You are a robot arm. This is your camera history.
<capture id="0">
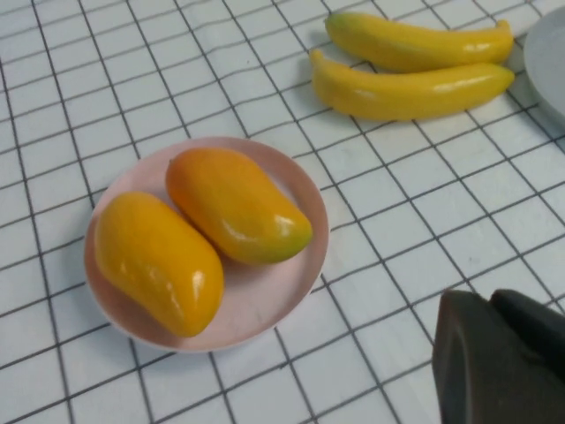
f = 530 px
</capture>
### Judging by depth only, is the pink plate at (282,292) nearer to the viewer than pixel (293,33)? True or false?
True

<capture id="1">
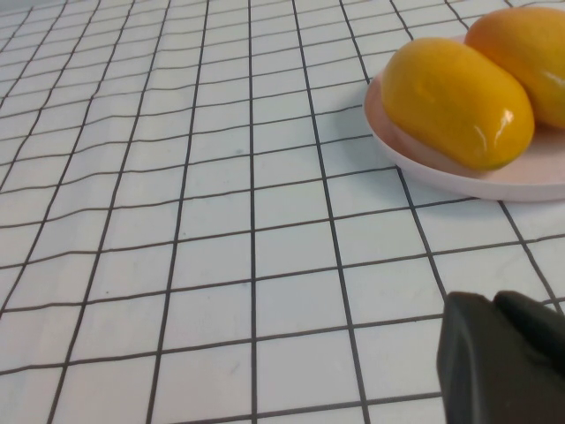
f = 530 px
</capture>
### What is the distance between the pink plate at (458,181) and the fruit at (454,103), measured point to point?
44 mm

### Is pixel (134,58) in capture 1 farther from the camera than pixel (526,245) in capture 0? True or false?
True

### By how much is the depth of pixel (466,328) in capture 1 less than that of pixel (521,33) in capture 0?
426 mm

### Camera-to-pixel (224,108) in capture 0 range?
487 mm

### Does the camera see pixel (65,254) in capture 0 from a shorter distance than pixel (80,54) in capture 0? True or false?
True

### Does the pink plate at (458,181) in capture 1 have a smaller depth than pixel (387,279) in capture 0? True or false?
True

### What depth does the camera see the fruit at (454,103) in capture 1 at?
297 mm

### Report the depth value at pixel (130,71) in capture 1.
505 mm

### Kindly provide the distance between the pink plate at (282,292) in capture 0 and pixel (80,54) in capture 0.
333 mm

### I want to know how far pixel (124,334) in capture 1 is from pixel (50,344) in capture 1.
40 mm

